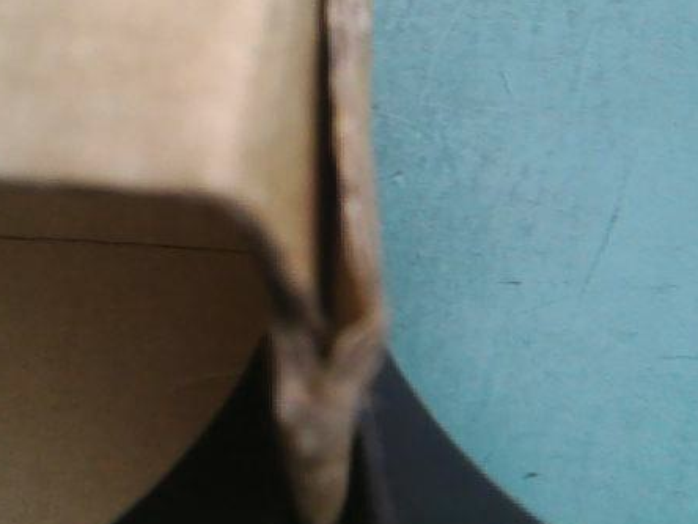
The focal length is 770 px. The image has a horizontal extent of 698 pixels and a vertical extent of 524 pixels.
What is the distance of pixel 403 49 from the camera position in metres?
0.259

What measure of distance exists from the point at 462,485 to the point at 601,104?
0.663 ft

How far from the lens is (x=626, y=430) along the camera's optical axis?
0.239 m

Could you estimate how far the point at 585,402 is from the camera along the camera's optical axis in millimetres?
241

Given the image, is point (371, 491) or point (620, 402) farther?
point (620, 402)

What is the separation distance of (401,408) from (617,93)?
0.193 metres

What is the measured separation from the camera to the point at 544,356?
0.795 feet

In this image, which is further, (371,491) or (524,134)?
(524,134)

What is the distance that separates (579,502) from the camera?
0.236 meters

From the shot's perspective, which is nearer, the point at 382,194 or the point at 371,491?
the point at 371,491

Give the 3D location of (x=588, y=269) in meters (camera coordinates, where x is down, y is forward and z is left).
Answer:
(0.002, 0.247, -0.074)

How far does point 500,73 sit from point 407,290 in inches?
3.13

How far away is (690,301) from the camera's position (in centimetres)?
24.5

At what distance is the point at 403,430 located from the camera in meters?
0.091

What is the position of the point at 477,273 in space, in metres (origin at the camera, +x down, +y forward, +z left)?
(0.003, 0.247, -0.040)

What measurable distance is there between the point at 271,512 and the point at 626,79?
0.728 ft

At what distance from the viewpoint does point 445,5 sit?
26.2 cm

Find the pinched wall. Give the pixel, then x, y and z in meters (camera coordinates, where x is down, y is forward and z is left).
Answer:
[595,158], at (-0.034, 0.252, -0.079)
